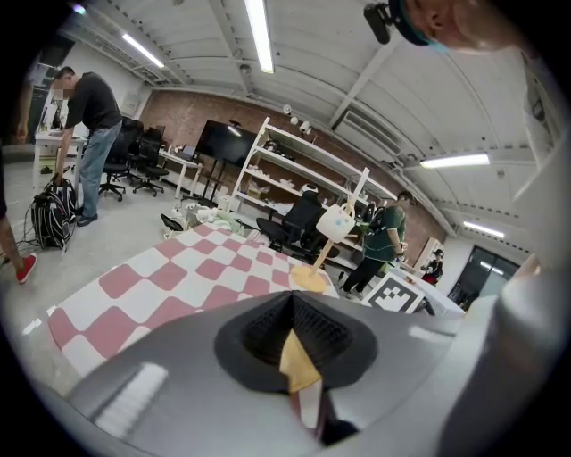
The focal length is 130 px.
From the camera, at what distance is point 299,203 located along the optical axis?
198.6 cm

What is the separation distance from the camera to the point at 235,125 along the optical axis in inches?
84.99

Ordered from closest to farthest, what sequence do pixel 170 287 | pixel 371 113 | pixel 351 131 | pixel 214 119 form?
pixel 170 287
pixel 371 113
pixel 351 131
pixel 214 119

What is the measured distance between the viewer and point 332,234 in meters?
0.386

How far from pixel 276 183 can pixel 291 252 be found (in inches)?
47.82

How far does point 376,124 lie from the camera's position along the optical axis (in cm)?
179.6

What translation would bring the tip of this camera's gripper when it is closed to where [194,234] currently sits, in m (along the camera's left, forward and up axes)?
(0.350, 0.321, 0.030)

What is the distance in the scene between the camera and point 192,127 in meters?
2.371

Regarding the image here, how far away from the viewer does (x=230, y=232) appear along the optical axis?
22.97 inches

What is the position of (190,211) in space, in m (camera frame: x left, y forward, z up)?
(1.134, 1.359, 0.185)

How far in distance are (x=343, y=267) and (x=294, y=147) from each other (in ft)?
8.983

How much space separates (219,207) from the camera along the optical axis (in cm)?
221.9

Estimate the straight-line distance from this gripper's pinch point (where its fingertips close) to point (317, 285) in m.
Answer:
0.422

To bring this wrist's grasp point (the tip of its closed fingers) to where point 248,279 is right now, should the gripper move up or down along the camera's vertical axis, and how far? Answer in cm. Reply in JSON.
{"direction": "down", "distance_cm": 9.9}

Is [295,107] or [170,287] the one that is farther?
[295,107]

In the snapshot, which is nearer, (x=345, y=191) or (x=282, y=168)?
(x=345, y=191)

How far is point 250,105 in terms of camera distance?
2317 millimetres

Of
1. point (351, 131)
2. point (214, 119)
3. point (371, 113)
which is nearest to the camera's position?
point (371, 113)

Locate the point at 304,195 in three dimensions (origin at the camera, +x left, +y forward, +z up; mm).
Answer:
(-248, 1965, 478)

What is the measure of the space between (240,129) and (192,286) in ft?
8.999

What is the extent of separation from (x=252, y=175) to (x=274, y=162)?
0.517m

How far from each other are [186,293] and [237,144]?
8.745ft

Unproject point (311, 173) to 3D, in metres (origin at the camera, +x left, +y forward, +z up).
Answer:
(-0.395, 2.127, 0.905)

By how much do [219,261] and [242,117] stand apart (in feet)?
10.932

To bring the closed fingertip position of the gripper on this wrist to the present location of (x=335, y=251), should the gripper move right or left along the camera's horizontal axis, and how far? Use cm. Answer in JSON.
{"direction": "right", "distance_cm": 72.3}

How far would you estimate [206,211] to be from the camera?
3.518 ft

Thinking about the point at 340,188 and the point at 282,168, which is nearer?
the point at 340,188
